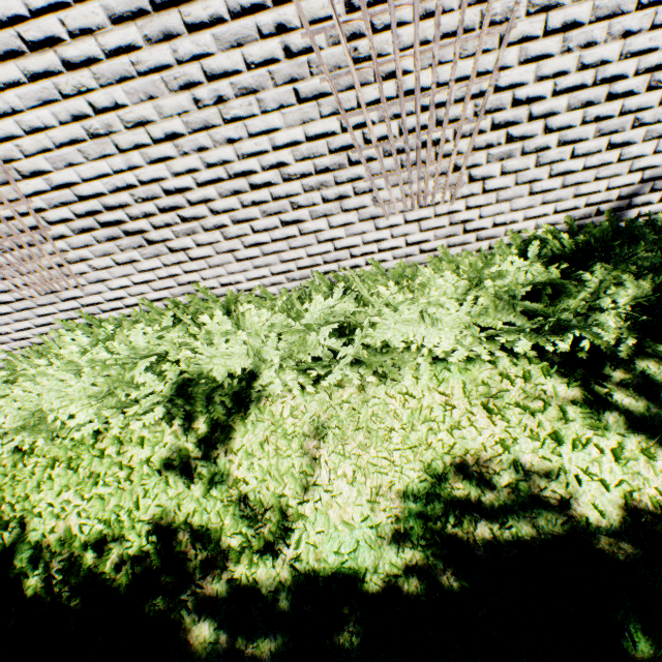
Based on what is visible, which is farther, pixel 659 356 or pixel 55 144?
pixel 659 356

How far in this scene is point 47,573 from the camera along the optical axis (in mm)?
3230

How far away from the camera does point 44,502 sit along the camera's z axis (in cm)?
345

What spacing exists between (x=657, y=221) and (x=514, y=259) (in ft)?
4.78

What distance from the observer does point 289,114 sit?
2201mm

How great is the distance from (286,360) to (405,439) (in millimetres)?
1267

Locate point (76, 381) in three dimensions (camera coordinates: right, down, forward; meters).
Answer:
(-2.26, 0.44, 2.93)

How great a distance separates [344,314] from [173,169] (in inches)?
65.4

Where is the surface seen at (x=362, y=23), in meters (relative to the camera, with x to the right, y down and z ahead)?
(0.18, -1.76, 1.90)

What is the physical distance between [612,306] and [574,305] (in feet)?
0.82

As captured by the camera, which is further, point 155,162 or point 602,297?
point 602,297

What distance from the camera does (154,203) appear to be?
258 cm

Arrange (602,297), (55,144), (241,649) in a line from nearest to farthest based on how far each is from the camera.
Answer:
(55,144)
(602,297)
(241,649)

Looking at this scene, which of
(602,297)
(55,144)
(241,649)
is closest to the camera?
(55,144)

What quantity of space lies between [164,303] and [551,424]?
12.2 feet

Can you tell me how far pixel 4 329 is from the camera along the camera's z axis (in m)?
3.43

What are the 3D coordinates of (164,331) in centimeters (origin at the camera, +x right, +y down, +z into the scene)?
(-153, 0, 305)

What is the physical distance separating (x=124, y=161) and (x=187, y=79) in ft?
2.46

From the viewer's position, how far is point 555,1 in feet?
6.19

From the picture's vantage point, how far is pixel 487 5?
1858 millimetres

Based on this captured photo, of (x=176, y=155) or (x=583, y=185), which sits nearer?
(x=176, y=155)

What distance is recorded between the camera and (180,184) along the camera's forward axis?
2.49 metres

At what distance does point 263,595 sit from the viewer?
9.15ft
